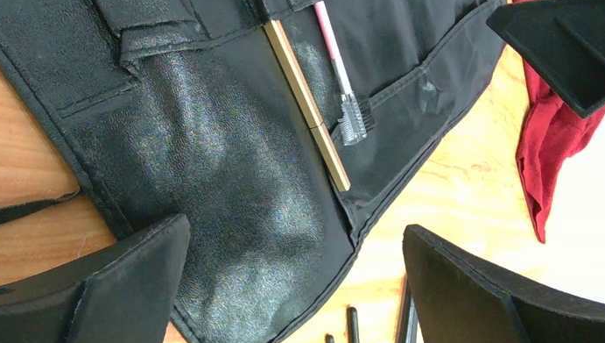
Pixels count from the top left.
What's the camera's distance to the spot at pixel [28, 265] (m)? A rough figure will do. 0.12 metres
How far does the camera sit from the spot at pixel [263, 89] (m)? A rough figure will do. 0.18 metres
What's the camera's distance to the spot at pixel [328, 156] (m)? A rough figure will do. 0.20 metres
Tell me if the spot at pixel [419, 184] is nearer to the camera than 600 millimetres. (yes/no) Yes
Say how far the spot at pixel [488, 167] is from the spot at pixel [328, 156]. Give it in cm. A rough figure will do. 27 centimetres
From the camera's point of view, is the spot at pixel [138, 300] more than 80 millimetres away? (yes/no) Yes
